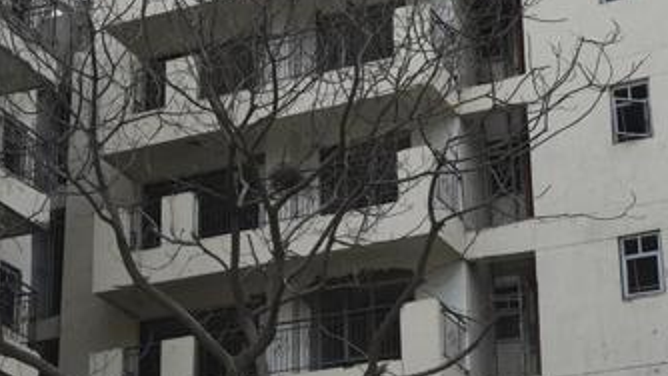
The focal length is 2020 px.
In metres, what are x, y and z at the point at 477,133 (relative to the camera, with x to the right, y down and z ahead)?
(2.24, -0.86, 31.97)

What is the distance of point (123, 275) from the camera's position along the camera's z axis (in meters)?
34.3

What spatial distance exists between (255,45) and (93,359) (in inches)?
633

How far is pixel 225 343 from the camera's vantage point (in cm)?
3487

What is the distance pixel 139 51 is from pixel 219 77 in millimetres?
7420

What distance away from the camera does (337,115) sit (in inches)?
1291

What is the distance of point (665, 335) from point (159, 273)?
8.74 m

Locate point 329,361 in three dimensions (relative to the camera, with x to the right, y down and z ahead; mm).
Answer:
(-83, 2907, 33960)

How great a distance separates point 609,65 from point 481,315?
4607mm

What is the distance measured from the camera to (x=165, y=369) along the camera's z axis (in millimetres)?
33623

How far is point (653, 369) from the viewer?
102 ft

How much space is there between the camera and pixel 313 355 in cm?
3382

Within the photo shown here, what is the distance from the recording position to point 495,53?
35003 millimetres

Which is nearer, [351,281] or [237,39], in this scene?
[237,39]

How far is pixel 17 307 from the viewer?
32521 mm

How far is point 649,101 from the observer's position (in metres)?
32.7

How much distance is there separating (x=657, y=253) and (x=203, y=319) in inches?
314

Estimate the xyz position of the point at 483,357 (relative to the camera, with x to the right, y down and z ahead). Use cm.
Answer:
(243, 276, 3306)

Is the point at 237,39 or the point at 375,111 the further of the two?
the point at 375,111

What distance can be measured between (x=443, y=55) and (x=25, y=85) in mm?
16524

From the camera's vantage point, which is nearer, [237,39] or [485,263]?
[237,39]
